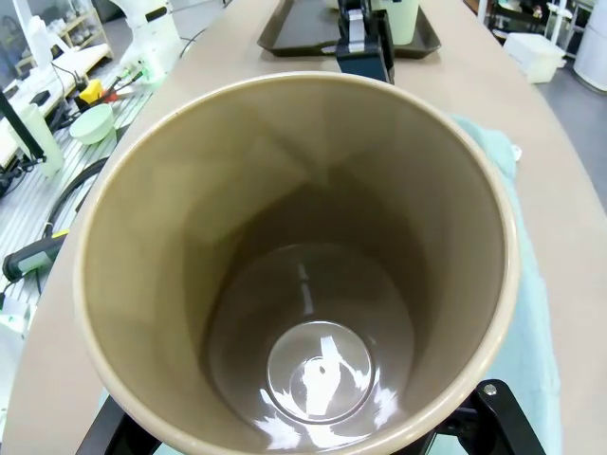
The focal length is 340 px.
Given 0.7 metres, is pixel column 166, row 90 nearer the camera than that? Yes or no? yes
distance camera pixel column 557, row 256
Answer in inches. From the viewpoint of this photo, pixel column 557, row 256 is 10.0 inches away.
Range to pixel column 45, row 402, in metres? Pixel column 45, row 402 sits 0.215 metres from the camera.
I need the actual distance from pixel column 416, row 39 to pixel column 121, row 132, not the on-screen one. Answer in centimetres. In the real scene, pixel column 416, row 39 and pixel column 121, row 132 are separated by 61.3 centimetres, point to point.
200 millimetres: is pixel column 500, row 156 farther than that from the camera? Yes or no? yes
